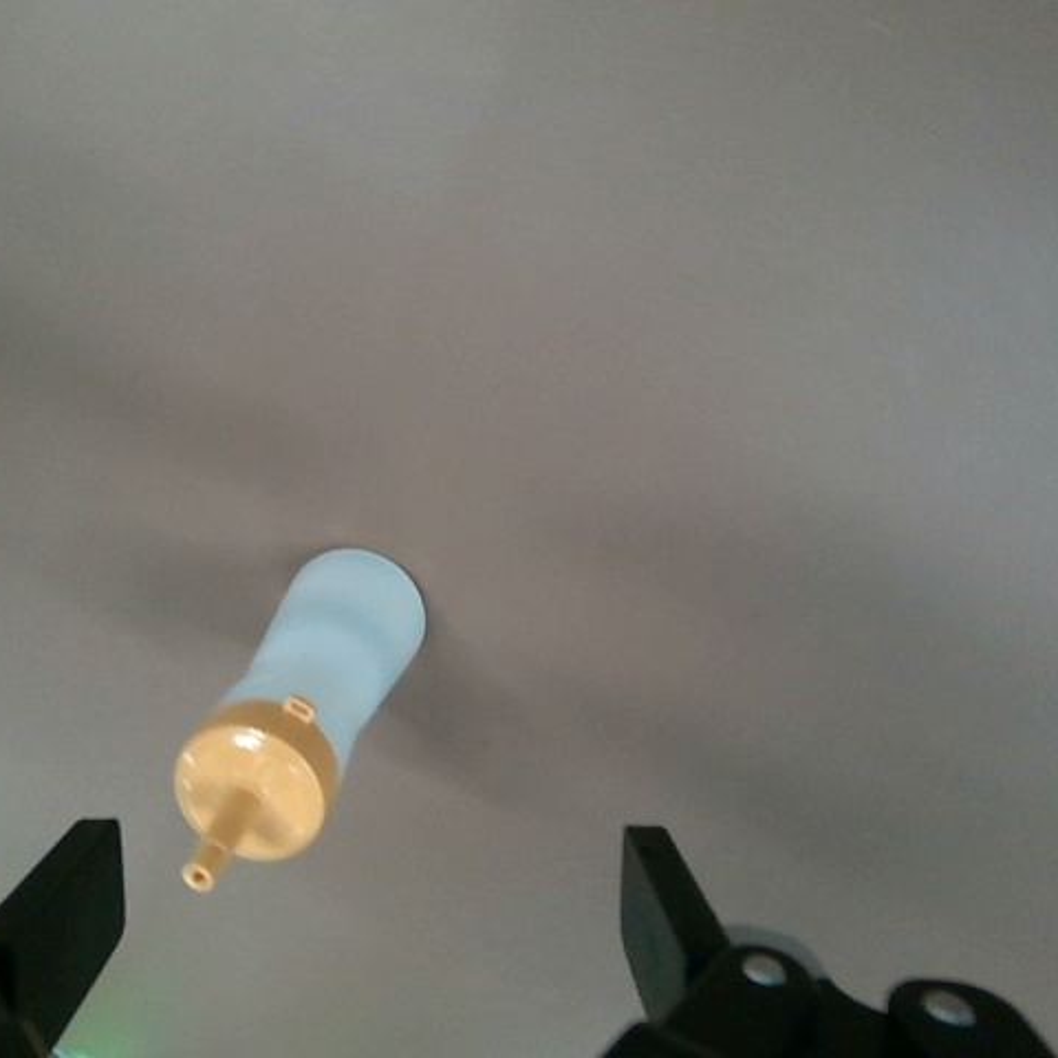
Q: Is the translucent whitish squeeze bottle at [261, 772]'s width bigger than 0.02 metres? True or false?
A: true
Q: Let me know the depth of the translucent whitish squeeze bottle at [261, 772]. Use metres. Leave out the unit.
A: 0.273
